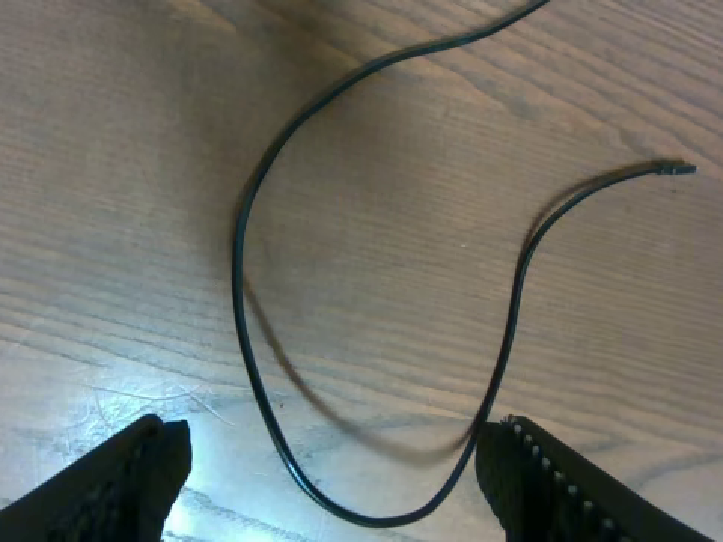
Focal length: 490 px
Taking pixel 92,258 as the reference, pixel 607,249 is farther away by 8.2 cm.
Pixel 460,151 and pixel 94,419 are 24.2 cm apart.
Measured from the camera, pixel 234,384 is 25.1 cm away.
